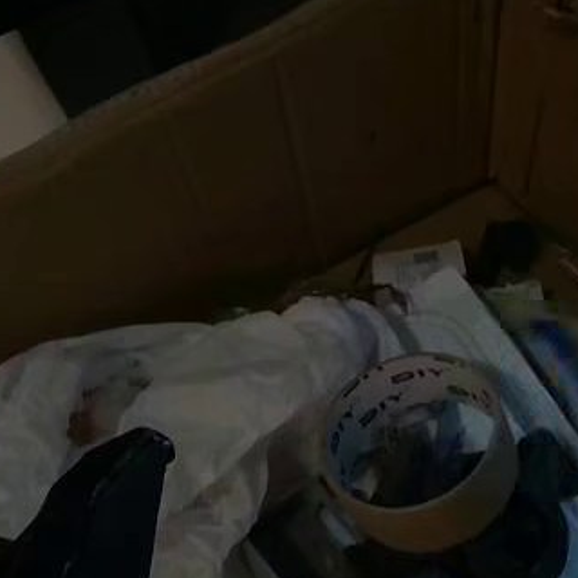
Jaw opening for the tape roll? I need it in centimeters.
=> 7.6 centimeters
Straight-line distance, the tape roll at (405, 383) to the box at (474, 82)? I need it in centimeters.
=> 18.4 centimeters
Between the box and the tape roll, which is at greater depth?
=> the box
